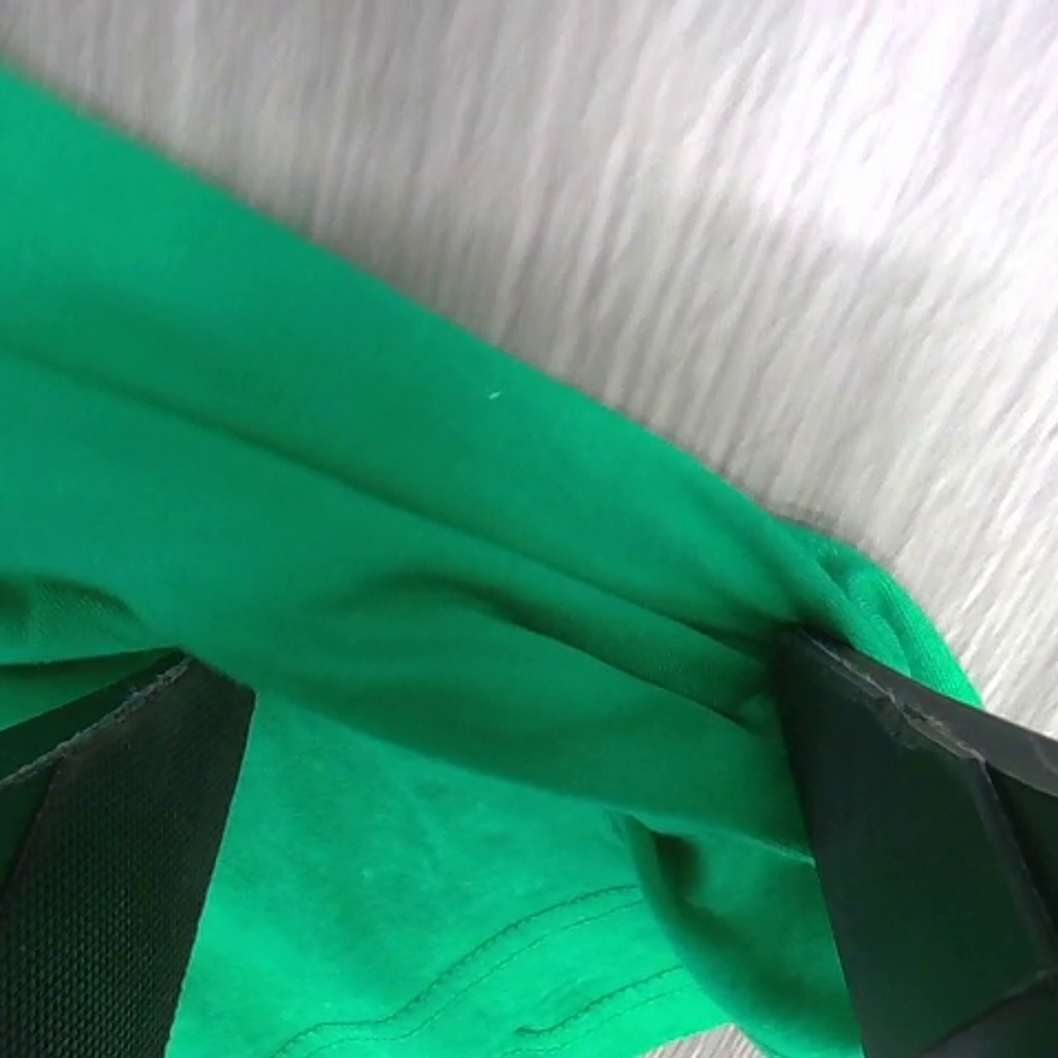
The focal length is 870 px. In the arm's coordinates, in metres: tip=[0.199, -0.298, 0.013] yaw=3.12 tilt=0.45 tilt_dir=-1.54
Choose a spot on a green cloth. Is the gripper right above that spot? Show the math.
Green cloth: pixel (137, 424)
Spot straight below the gripper: (524, 639)
Error right in the image ≈ -0.053 m
Error up in the image ≈ 0.043 m
Image right, in the arm's axes = (cos(yaw), sin(yaw)) = (cos(3.12), sin(3.12)) = (-1.000, 0.022)
Image up, in the arm's axes = (-sin(yaw), cos(yaw)) = (-0.022, -1.000)
Move = error right × image right + error up × image up = -0.053 × (-1.000, 0.022) + 0.043 × (-0.022, -1.000) = (0.052, -0.044) m
Target = tip + move = (0.199, -0.298) + (0.052, -0.044) = (0.251, -0.342) m
Length of the move = √(0.052² + (-0.044)²) = 0.068 m
Lined up (within 0.02 m)? 0.068 ≥ 0.02, so no
